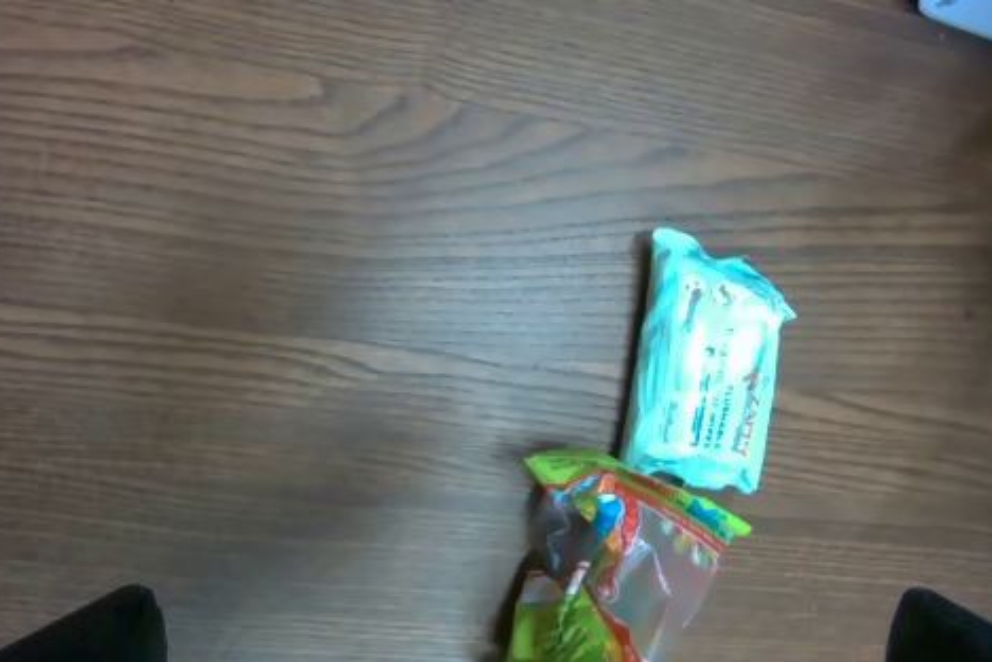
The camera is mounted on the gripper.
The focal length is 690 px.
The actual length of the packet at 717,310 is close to 0.11 metres.
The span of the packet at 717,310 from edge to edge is 0.07 metres.
